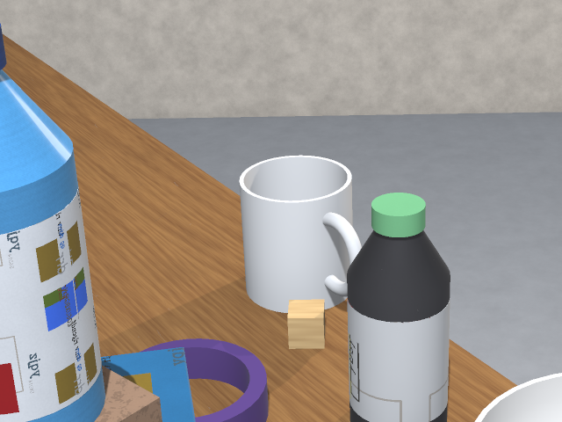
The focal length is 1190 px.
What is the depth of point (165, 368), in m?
0.582
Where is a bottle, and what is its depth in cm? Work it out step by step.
Pixel: (398, 318)
Edges: (348, 307), (449, 307)
Size in pixels = 449 - 348 = 101 px
Real size ≈ 5.7 cm
Depth = focal length * real size / size in pixels = 1190 * 5.7 / 101 = 67.2 cm
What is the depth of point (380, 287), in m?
0.655
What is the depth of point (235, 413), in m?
0.694
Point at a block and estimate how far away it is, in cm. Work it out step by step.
Pixel: (306, 324)
Edges: (306, 300), (306, 348)
Size in pixels = 348 - 300 = 48 px
Real size ≈ 3.3 cm
Depth = focal length * real size / size in pixels = 1190 * 3.3 / 48 = 81.8 cm
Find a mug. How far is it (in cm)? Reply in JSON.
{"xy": [297, 230], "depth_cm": 80.9}
